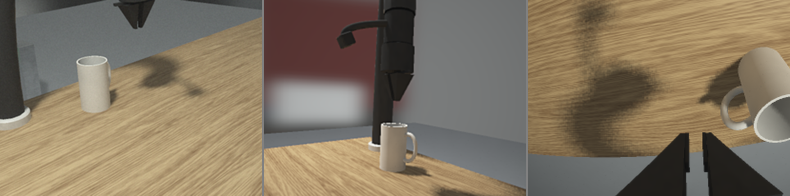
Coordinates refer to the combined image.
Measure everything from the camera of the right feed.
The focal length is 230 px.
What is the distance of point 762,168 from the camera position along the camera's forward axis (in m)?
1.547

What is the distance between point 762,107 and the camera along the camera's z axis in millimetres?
203

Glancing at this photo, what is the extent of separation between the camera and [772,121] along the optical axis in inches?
9.97

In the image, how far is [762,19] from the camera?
0.256 m

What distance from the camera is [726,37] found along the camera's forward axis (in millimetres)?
279

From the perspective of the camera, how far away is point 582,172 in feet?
6.278

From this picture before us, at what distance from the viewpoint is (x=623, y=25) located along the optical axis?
292 millimetres
